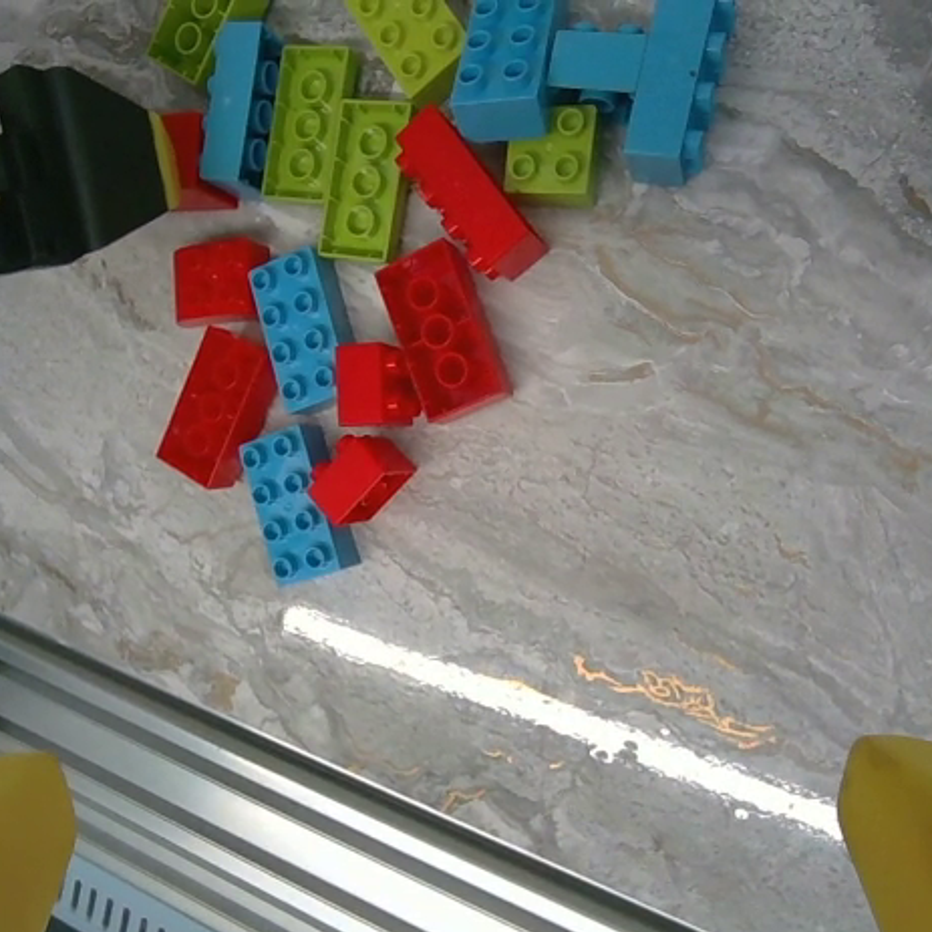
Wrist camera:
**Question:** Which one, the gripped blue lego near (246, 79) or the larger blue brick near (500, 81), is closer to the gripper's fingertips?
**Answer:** The larger blue brick.

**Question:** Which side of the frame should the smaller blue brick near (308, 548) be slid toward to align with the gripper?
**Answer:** Right.

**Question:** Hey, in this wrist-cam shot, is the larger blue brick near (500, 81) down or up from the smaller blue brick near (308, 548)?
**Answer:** Up.

